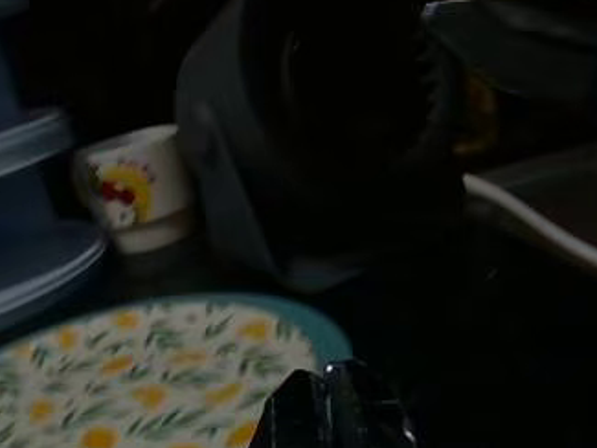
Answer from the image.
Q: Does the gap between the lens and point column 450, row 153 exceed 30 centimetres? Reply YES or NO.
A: YES
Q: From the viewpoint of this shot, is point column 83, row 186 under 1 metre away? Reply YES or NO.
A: YES
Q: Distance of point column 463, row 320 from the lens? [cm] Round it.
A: Approximately 35 centimetres.
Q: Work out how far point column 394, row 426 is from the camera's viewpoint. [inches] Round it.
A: Roughly 3 inches.
